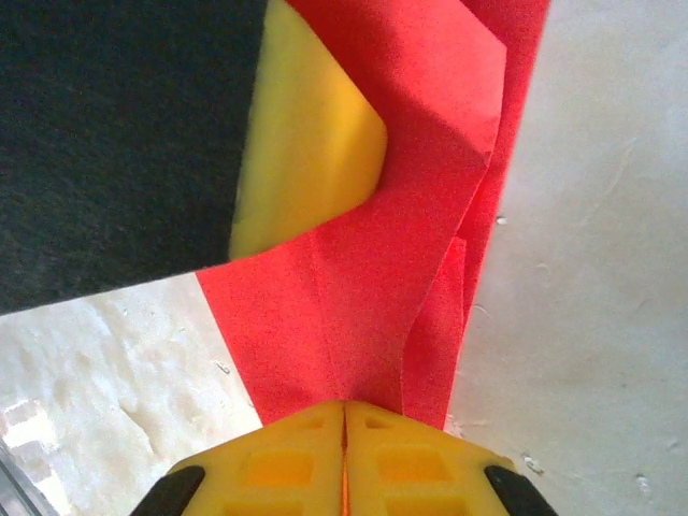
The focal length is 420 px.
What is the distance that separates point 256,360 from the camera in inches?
4.41

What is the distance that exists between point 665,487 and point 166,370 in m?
0.13

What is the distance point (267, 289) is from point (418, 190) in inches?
1.83

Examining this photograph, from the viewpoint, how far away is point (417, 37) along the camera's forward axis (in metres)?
0.08

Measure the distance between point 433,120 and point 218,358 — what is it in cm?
9.0

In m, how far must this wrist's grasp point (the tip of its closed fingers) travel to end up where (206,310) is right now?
0.06

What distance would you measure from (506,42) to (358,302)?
5.6 cm

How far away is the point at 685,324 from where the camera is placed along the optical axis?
0.07 meters

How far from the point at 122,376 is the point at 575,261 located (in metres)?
0.15

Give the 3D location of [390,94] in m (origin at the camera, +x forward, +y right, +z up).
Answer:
(0.081, 0.009, 0.032)

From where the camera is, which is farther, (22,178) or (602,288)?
(602,288)

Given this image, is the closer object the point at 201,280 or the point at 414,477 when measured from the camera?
the point at 414,477

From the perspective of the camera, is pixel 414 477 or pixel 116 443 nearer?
pixel 414 477

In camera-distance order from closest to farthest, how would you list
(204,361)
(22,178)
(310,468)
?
(22,178), (310,468), (204,361)

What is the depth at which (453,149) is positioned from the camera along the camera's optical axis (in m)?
0.08

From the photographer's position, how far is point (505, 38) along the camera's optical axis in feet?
0.24

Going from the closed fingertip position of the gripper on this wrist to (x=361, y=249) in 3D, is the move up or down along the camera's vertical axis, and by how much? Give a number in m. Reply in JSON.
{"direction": "up", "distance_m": 0.038}

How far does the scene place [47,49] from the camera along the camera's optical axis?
0.04 meters

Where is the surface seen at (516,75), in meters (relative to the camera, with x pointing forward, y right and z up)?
(0.073, 0.030, 0.032)

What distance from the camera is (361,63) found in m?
0.08

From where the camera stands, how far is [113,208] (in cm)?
5.1

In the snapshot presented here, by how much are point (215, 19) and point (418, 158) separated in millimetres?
43

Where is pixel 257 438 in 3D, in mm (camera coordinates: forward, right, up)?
(73, -15, -30)

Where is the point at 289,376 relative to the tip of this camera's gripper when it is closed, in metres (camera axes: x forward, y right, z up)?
(0.013, -0.014, 0.007)

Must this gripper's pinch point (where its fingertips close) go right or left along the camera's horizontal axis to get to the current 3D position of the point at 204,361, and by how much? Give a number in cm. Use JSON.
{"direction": "left", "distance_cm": 4.3}

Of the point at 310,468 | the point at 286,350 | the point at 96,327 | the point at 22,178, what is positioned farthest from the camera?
the point at 96,327

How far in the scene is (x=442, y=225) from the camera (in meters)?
0.08
